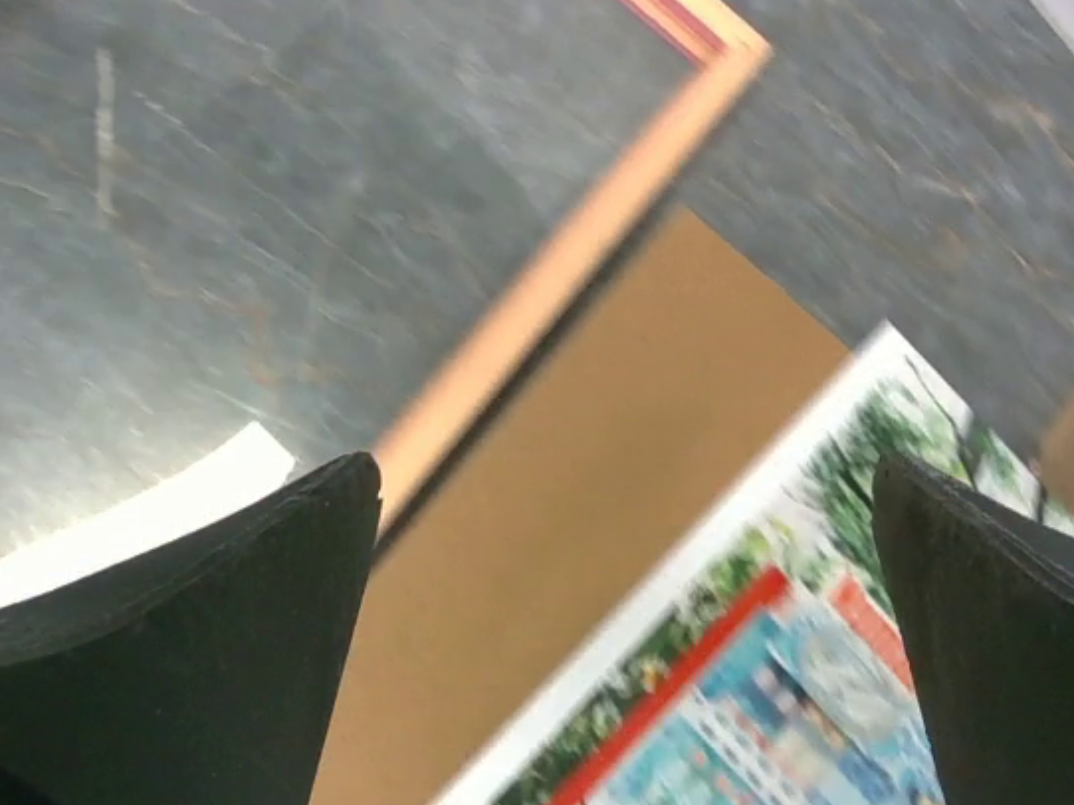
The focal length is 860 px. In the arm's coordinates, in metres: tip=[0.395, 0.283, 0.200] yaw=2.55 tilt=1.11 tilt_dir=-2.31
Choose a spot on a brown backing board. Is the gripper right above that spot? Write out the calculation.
Brown backing board: pixel (692, 361)
Where the gripper would land: (496, 508)
Offset right in the picture ≈ 0.072 m
Offset up in the picture ≈ 0.056 m
Picture right, in the arm's axes = (cos(yaw), sin(yaw)) = (cos(2.55), sin(2.55)) = (-0.830, 0.558)
Picture up, in the arm's axes = (-sin(yaw), cos(yaw)) = (-0.558, -0.830)
Move = offset right * picture right + offset up * picture up = 0.072 * (-0.830, 0.558) + 0.056 * (-0.558, -0.830) = (-0.091, -0.006) m
New position = tip + move = (0.395, 0.283) + (-0.091, -0.006) = (0.304, 0.277) m
Distance to move = sqrt((-0.091)^2 + (-0.006)^2) = 0.091 m
Lined up (within 0.02 m)? 0.091 >= 0.02, so no
